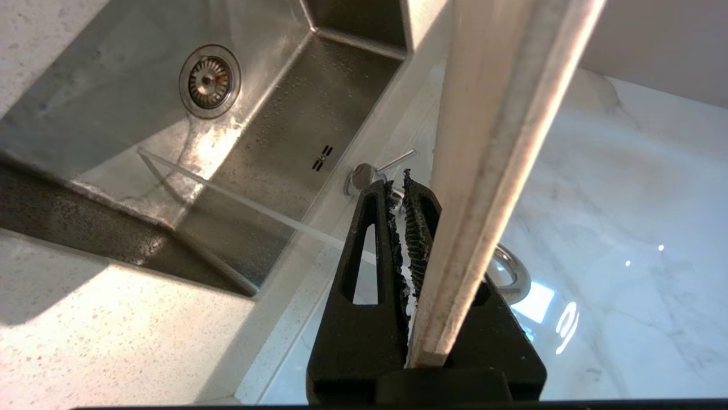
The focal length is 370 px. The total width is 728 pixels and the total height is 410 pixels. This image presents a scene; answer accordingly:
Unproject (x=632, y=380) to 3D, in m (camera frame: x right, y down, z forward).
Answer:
(0.382, 0.248, 0.510)

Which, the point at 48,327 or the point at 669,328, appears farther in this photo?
the point at 669,328

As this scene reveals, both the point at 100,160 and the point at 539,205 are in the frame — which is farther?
the point at 539,205

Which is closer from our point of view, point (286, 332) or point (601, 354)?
point (601, 354)

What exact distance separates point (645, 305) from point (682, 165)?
0.25 m

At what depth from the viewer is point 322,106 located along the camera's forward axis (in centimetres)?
66.7

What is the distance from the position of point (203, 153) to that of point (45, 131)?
0.741 ft

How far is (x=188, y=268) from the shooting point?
53.9 centimetres

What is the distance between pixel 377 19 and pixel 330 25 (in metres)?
0.11

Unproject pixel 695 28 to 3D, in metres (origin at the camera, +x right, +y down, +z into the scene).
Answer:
(0.501, -0.267, 0.543)

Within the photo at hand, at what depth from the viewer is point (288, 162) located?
63.8 centimetres

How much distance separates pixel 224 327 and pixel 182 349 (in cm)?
6.8

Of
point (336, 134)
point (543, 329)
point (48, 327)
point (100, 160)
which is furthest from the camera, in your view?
point (336, 134)

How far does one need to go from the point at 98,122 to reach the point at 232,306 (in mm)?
295

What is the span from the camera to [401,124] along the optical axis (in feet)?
2.34

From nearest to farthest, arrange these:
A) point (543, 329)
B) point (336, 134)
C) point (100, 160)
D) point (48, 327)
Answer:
point (48, 327)
point (100, 160)
point (543, 329)
point (336, 134)

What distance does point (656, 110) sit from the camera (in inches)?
25.41

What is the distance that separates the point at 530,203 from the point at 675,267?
0.23m

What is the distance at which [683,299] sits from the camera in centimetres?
53.3

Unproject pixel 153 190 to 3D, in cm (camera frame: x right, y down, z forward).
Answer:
(-32.9, -2.4, 57.0)

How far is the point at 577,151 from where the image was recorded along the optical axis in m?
0.65

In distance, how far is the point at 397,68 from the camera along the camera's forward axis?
0.67 meters

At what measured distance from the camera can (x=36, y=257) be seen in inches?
10.19
